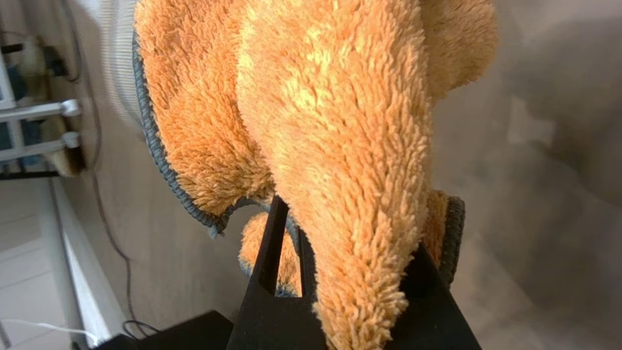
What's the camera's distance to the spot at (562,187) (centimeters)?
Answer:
The depth of the spot at (562,187) is 22.4 cm.
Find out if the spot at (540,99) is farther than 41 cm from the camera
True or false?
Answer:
false
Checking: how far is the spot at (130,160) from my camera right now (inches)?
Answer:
The z-distance from the camera to the spot at (130,160) is 32.2 in.
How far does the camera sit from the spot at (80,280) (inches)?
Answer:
The camera is separated from the spot at (80,280) by 64.2 in.
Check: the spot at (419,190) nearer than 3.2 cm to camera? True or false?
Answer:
false
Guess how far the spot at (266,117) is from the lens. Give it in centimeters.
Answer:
Relative to the camera, the spot at (266,117) sits at a depth of 8.4 cm.
